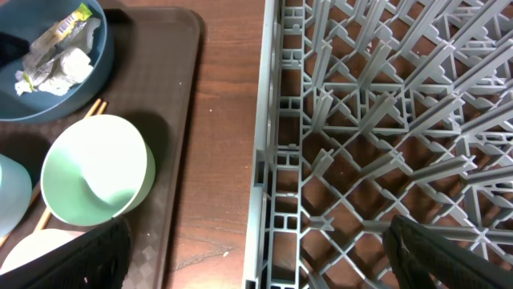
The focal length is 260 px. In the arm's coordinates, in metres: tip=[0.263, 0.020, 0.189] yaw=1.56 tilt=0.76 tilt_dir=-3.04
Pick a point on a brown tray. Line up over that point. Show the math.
Brown tray: at (147, 91)
Spot straight below the gripper: (274, 234)
Offset right in the image ≈ -0.171 m
Offset up in the image ≈ 0.182 m
Image right, in the arm's axes = (cos(yaw), sin(yaw)) = (cos(1.56), sin(1.56)) = (0.011, 1.000)
Image up, in the arm's axes = (-sin(yaw), cos(yaw)) = (-1.000, 0.011)
Move = offset right × image right + offset up × image up = -0.171 × (0.011, 1.000) + 0.182 × (-1.000, 0.011) = (-0.184, -0.169) m
Target = tip + move = (0.263, 0.020) + (-0.184, -0.169) = (0.079, -0.149) m
Length of the move = √((-0.184)² + (-0.169)²) = 0.250 m
Lined up already (within 0.02 m)? 0.250 ≥ 0.02, so no
